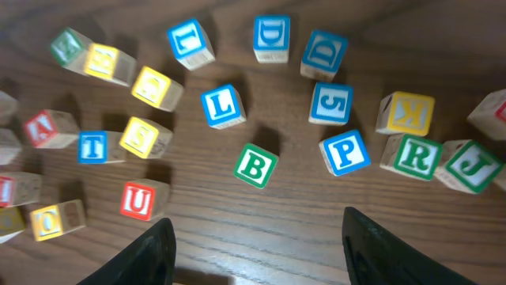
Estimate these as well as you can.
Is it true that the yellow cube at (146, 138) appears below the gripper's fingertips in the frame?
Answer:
No.
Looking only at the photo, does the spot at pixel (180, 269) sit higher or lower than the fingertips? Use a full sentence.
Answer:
The spot at pixel (180, 269) is lower in the photo.
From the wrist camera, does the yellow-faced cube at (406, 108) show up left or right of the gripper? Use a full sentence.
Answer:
Aligning the TCP with the yellow-faced cube at (406, 108) requires a shift to the right.
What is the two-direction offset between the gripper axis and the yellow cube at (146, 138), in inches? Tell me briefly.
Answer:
Shift 3.8 in to the left and 0.9 in down.
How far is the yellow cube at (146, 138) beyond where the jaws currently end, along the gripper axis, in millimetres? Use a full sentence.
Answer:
Only counting the approach direction, the yellow cube at (146, 138) is forward of the fingertip plane by 141 mm.
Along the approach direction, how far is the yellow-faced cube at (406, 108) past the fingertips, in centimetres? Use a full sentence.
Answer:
The yellow-faced cube at (406, 108) lies ahead of the gripper tips, along the gripper axis, by 12.2 cm.
